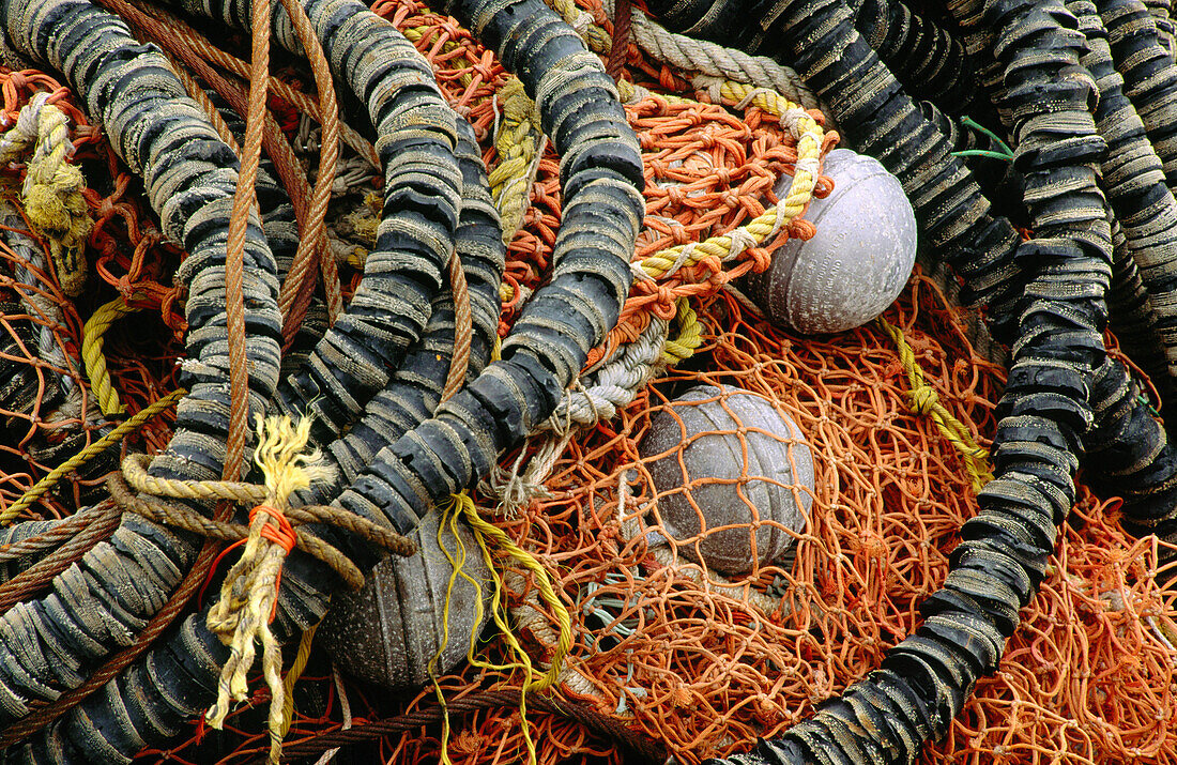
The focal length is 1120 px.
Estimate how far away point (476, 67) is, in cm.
137.1
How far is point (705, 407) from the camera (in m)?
1.330
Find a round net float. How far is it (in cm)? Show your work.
Position in the image: (730, 477)
Endpoints: (690, 389), (769, 564)
Span in the image = √((769 − 690)² + (564 − 389)²) = 192 px
Actual span ≈ 22.1 cm
Distance = focal length × actual span / span in the image = 1120 × 22.1 / 192 = 128.9 cm
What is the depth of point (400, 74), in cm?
122.4
